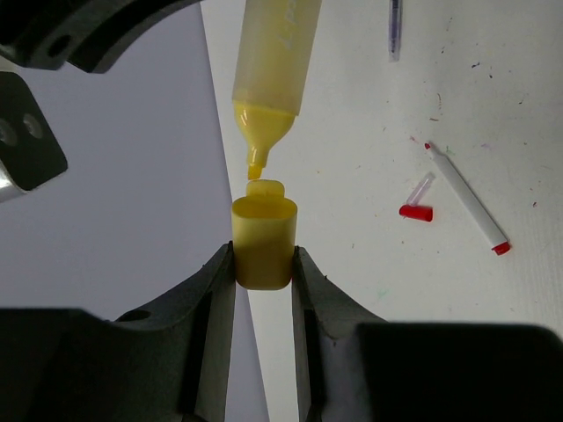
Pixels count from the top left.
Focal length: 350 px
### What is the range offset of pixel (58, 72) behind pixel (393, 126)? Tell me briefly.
Along the optical axis, pixel (58, 72) is offset behind pixel (393, 126) by 9.3 in.

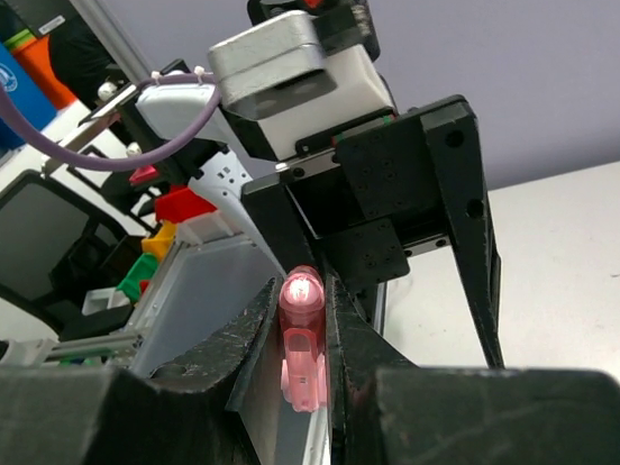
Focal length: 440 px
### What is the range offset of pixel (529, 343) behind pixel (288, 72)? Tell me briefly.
Along the optical axis, pixel (529, 343) is offset behind pixel (288, 72) by 14.9 in.

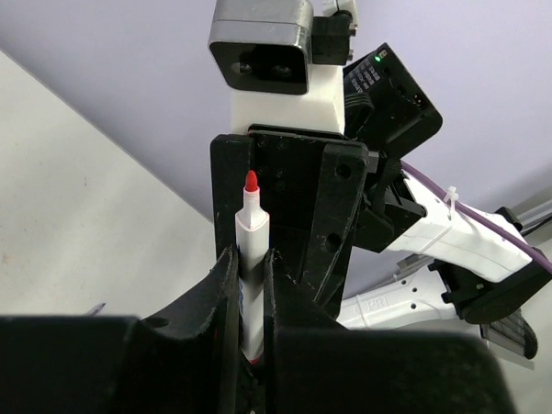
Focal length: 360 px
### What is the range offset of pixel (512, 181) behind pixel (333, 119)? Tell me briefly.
Along the optical axis, pixel (512, 181) is offset behind pixel (333, 119) by 20.0 in.

